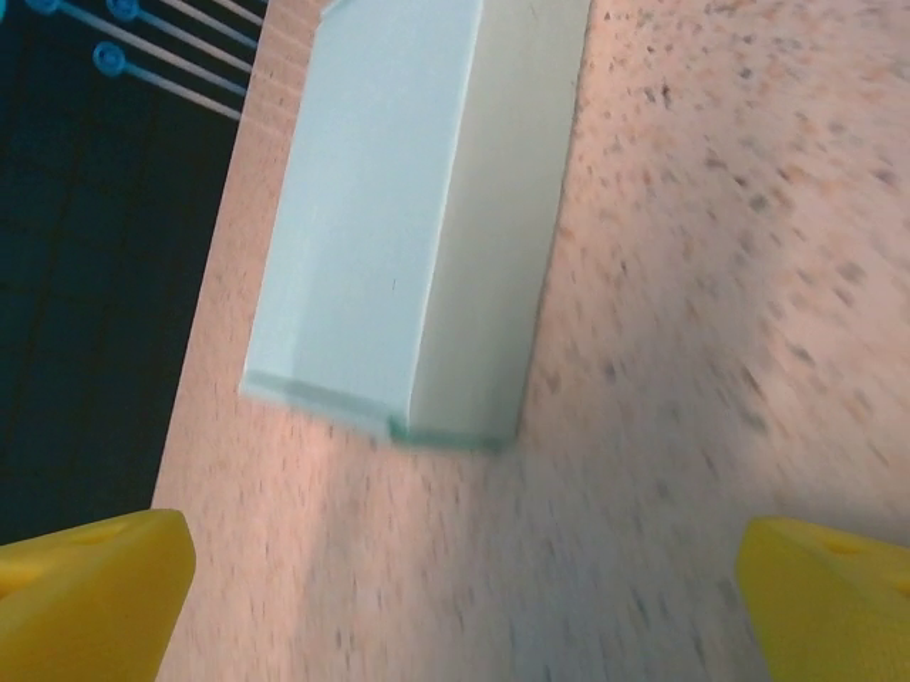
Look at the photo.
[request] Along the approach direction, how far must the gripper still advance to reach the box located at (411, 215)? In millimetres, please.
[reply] 75 millimetres.
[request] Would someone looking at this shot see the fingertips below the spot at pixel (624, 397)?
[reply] Yes.
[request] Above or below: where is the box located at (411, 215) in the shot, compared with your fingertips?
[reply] Above.
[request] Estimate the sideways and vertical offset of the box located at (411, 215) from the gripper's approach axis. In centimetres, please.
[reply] Left: 1.4 centimetres, then up: 3.6 centimetres.
